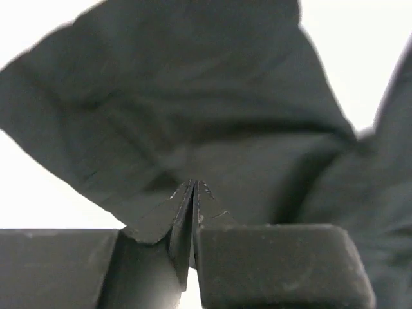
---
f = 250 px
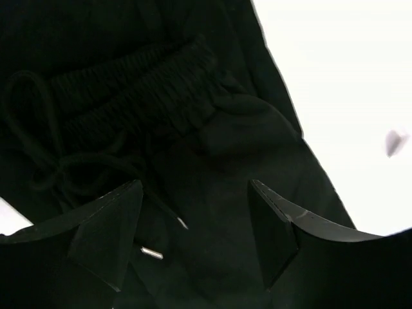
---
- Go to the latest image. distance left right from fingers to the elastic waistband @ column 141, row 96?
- Left: 0.036 meters
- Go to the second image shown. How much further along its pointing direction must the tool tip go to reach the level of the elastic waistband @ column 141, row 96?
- 0.058 meters
